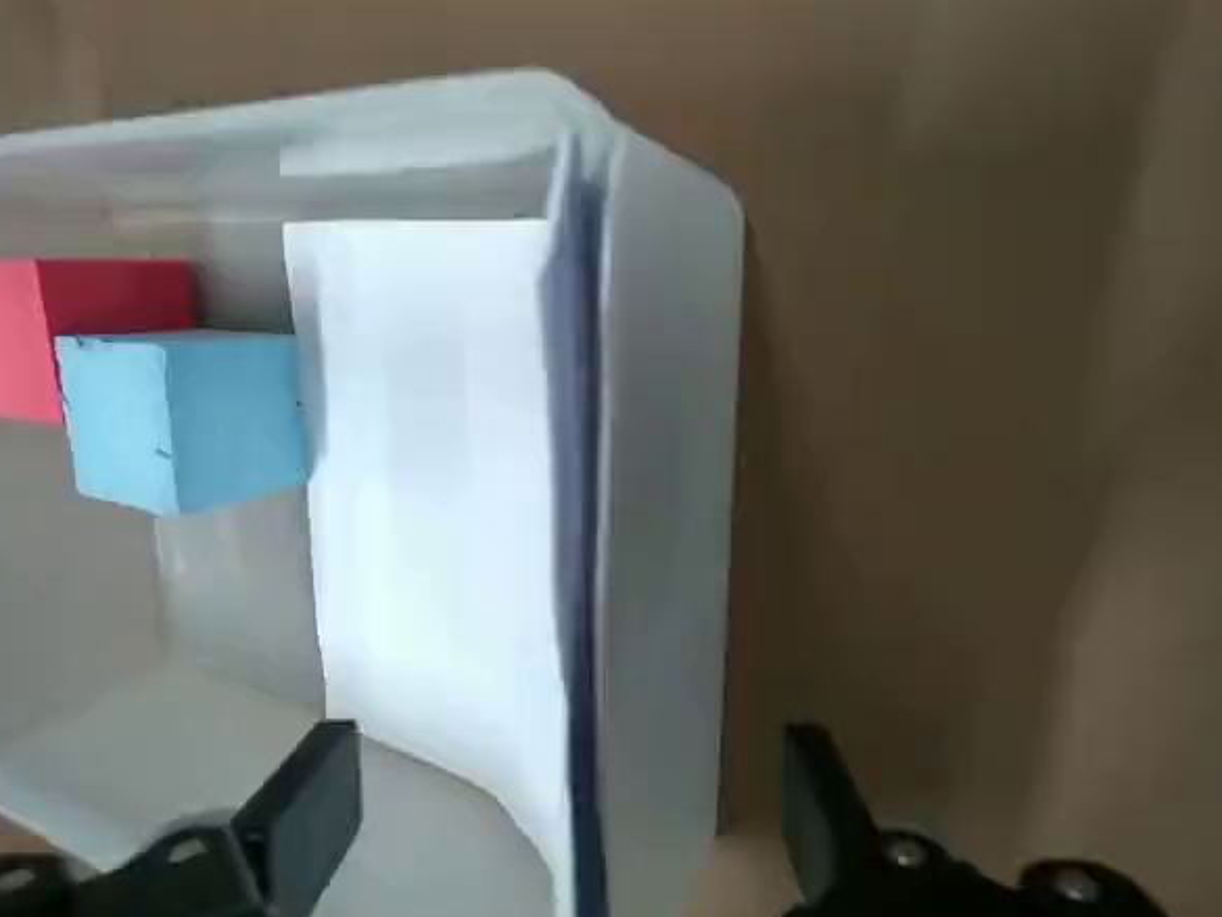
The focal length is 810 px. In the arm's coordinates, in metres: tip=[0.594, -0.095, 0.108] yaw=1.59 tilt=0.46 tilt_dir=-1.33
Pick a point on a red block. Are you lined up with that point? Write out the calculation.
Red block: at (38, 328)
Going straight down, the gripper lands at: (582, 734)
Gap right in the image ≈ -0.254 m
Gap up in the image ≈ 0.073 m
Image right, in the arm's axes = (cos(yaw), sin(yaw)) = (cos(1.59), sin(1.59)) = (-0.019, 1.000)
Image up, in the arm's axes = (-sin(yaw), cos(yaw)) = (-1.000, -0.019)
Move = gap right × image right + gap up × image up = -0.254 × (-0.019, 1.000) + 0.073 × (-1.000, -0.019) = (-0.068, -0.255) m
New position = tip + move = (0.594, -0.095) + (-0.068, -0.255) = (0.526, -0.350) m
Distance to move = √((-0.068)² + (-0.255)²) = 0.264 m
Lined up (within 0.02 m)? 0.264 ≥ 0.02, so no
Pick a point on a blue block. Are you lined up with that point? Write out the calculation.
Blue block: at (182, 420)
Going straight down, the gripper lands at: (582, 734)
Gap right in the image ≈ -0.188 m
Gap up in the image ≈ 0.043 m
Image right, in the arm's axes = (cos(yaw), sin(yaw)) = (cos(1.59), sin(1.59)) = (-0.019, 1.000)
Image up, in the arm's axes = (-sin(yaw), cos(yaw)) = (-1.000, -0.019)
Move = gap right × image right + gap up × image up = -0.188 × (-0.019, 1.000) + 0.043 × (-1.000, -0.019) = (-0.039, -0.189) m
New position = tip + move = (0.594, -0.095) + (-0.039, -0.189) = (0.555, -0.284) m
Distance to move = √((-0.039)² + (-0.189)²) = 0.193 m
Lined up (within 0.02 m)? 0.193 ≥ 0.02, so no
